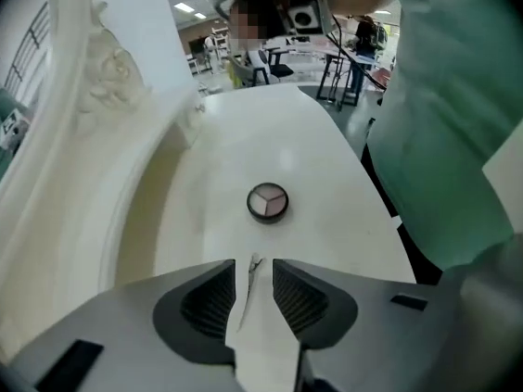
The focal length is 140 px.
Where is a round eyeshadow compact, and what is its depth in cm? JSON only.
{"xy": [267, 203], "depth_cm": 15.9}
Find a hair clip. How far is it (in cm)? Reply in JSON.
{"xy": [249, 281], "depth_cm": 13.0}
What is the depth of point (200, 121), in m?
0.280
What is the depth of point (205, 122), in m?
0.302
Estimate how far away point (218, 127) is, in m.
0.284
